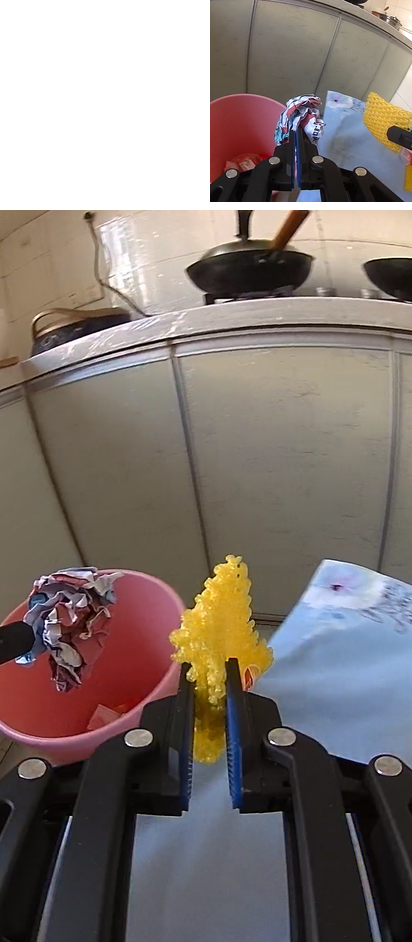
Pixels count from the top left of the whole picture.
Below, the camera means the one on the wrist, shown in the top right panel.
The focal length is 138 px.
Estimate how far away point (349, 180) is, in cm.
6.6
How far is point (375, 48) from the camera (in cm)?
68.2
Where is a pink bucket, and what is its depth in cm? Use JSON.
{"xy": [225, 126], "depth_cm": 30.4}
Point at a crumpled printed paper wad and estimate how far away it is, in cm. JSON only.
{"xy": [301, 117], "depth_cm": 13.6}
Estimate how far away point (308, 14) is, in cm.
52.4
